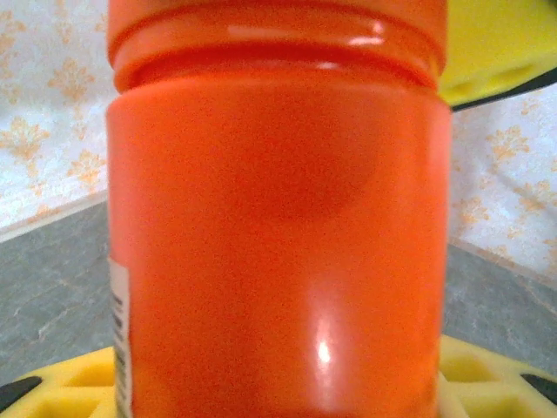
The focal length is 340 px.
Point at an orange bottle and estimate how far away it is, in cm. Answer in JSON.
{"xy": [279, 128], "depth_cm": 4.4}
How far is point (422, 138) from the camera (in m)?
0.049
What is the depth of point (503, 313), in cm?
43.1
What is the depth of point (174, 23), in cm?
4.6
